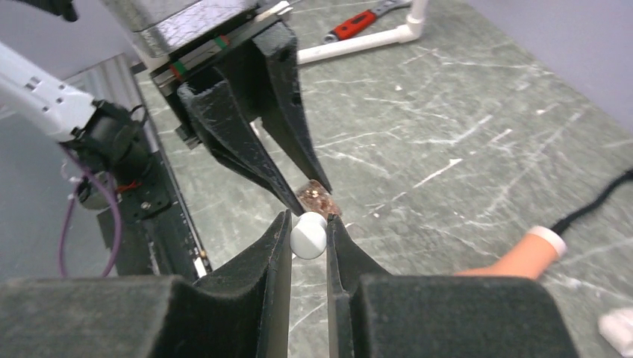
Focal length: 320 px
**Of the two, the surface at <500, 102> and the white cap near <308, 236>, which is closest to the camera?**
The white cap near <308, 236>

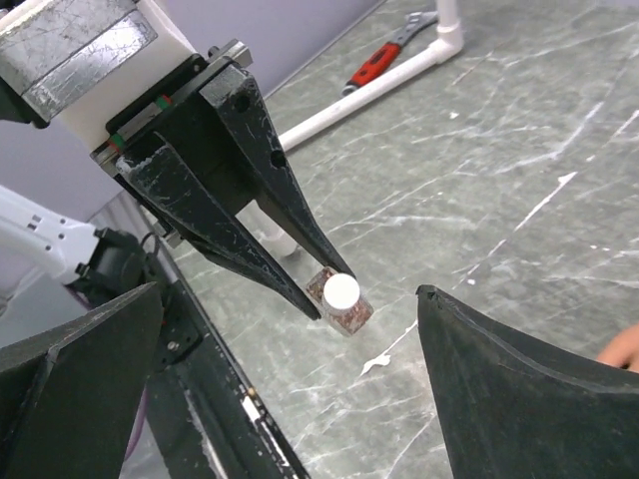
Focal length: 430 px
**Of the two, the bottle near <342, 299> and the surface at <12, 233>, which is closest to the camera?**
The bottle near <342, 299>

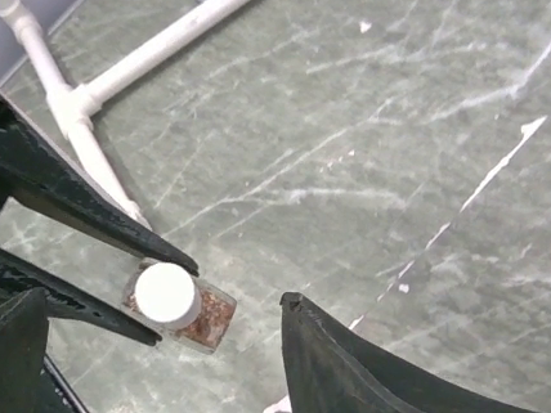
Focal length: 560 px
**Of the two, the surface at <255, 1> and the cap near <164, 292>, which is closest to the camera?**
The cap near <164, 292>

